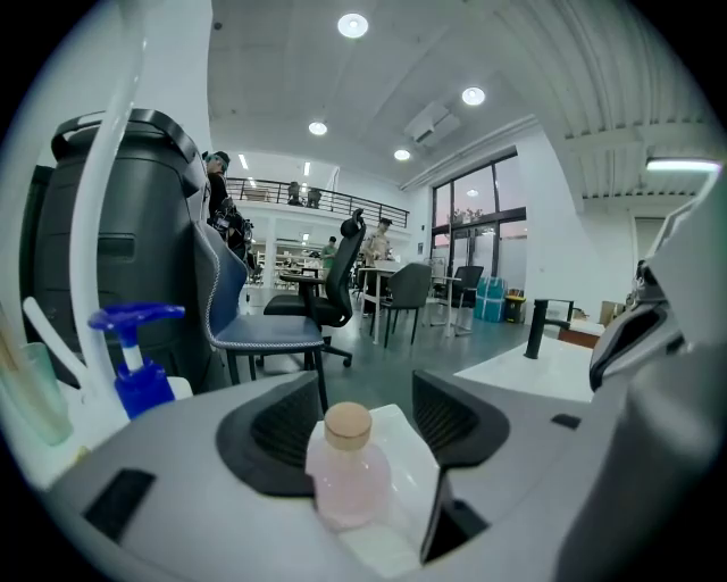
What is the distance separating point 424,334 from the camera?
2.01m

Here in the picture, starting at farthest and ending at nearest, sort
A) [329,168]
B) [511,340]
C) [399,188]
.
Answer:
[399,188] > [329,168] > [511,340]

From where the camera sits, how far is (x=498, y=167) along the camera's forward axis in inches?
132.55

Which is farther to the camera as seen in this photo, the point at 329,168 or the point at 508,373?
the point at 329,168

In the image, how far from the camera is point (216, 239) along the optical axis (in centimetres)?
51.0

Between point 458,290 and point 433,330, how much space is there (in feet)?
2.08

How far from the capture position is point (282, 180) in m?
4.55

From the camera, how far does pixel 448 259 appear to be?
5.31 meters

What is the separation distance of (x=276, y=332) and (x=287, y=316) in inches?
9.01

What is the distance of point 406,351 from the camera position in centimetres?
148.8

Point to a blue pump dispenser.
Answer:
(139, 370)

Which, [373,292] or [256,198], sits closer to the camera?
[373,292]

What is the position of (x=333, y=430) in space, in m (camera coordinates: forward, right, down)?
(0.083, -0.018, 0.081)

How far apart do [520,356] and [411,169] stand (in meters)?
6.81

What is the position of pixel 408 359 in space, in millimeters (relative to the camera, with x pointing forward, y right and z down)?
(1324, 354, 558)

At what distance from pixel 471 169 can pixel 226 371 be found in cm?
664.0

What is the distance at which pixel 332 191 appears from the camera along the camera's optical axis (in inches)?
198.26

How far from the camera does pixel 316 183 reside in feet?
16.48
